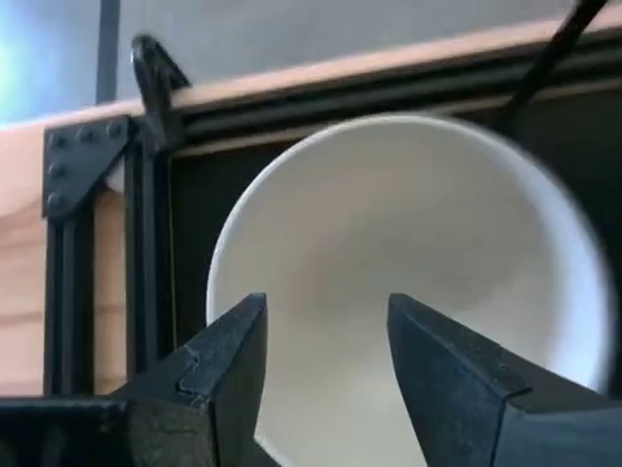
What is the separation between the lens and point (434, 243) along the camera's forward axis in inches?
8.20

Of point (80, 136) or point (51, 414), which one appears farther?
point (80, 136)

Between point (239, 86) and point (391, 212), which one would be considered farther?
point (239, 86)

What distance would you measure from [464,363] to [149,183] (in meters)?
0.219

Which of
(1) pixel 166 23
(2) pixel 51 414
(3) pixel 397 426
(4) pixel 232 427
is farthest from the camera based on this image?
(1) pixel 166 23

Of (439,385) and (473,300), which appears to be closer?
(439,385)

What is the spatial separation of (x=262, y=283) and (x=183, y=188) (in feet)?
0.317

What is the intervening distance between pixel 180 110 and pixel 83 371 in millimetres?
166

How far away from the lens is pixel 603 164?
22.2 cm

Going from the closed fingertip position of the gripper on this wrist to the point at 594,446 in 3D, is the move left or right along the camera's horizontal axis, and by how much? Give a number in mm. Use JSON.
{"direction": "right", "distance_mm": 25}

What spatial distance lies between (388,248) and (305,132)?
0.276 ft

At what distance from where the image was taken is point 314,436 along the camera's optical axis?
17.7cm

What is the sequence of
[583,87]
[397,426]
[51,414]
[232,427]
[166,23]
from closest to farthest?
1. [51,414]
2. [232,427]
3. [397,426]
4. [583,87]
5. [166,23]

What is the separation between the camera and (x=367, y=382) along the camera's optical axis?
0.210m

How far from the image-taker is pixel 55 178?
253mm

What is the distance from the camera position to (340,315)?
8.64 inches

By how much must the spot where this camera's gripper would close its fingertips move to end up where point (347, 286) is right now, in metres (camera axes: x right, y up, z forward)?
(0.014, -0.007, 0.110)

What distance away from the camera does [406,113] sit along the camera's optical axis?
0.795 ft

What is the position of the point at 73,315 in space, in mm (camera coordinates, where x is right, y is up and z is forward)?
(-143, -49, 243)

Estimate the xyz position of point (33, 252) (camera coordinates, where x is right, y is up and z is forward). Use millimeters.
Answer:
(-184, -12, 267)

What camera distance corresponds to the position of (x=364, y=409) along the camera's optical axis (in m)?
0.199

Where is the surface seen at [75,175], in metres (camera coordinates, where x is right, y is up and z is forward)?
(-0.145, 0.036, 0.251)

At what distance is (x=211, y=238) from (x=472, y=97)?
168 millimetres

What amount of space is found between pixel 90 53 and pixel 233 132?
4.449 feet

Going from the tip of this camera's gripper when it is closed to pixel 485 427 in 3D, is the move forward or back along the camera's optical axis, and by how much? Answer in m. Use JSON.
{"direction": "back", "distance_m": 0.046}

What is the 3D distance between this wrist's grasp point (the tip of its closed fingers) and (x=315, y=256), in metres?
0.103

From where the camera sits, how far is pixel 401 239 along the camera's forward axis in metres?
0.213
